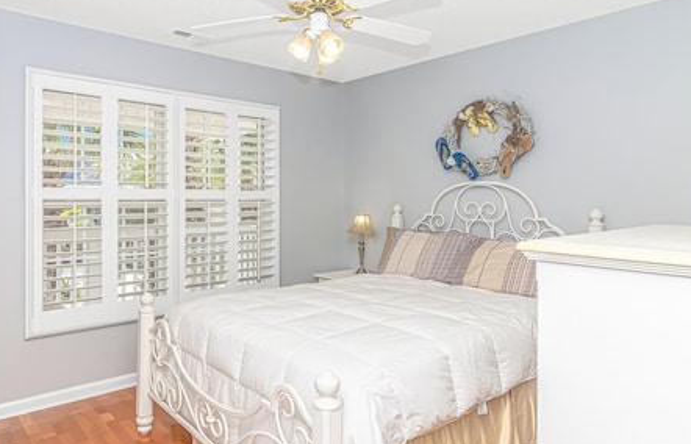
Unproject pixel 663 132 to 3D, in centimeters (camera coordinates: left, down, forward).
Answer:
(-190, -54, 321)

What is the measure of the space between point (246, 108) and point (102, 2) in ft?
4.99

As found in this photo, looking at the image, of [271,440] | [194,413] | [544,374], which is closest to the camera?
[544,374]

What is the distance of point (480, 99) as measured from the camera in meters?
4.06

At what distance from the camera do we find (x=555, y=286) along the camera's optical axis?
3.90 feet

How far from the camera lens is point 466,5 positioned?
10.4 ft

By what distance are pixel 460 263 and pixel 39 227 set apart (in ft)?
9.41

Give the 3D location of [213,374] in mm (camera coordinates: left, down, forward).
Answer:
(654, 750, 2445)

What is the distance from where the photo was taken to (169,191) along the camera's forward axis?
3786 mm

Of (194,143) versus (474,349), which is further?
(194,143)

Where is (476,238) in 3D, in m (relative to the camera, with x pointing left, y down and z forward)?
(-0.95, 0.12, 3.83)

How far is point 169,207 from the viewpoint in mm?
3791

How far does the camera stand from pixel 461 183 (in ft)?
13.8

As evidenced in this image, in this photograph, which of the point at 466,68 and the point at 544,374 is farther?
the point at 466,68

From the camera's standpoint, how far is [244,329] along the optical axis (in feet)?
7.75

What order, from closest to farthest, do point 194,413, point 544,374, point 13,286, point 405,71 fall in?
point 544,374 → point 194,413 → point 13,286 → point 405,71

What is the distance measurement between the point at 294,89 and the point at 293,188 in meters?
0.92

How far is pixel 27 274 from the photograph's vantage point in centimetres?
314

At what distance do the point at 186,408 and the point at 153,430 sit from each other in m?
0.49

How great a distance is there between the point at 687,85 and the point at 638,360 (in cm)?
271

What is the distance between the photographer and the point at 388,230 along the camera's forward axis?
437 cm

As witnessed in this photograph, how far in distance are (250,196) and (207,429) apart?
225cm

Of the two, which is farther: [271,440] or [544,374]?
[271,440]
